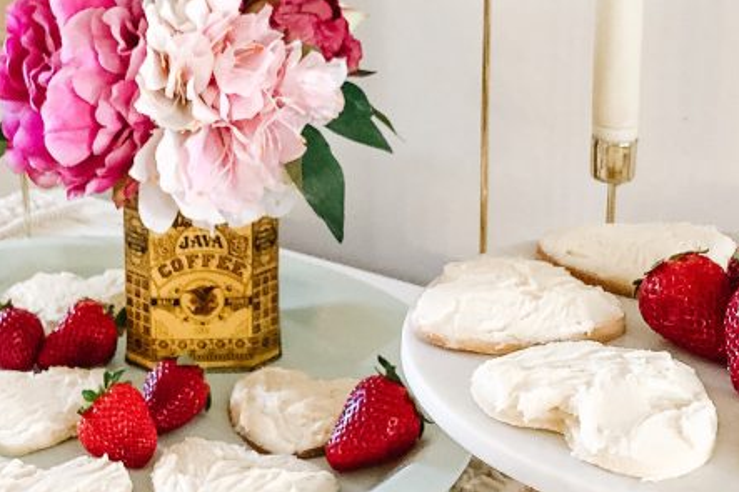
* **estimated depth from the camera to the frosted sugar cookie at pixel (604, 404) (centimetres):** 67.2
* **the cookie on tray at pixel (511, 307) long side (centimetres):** 8.0
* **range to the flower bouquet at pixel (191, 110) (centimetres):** 83.1
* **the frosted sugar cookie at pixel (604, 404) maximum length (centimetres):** 8.6
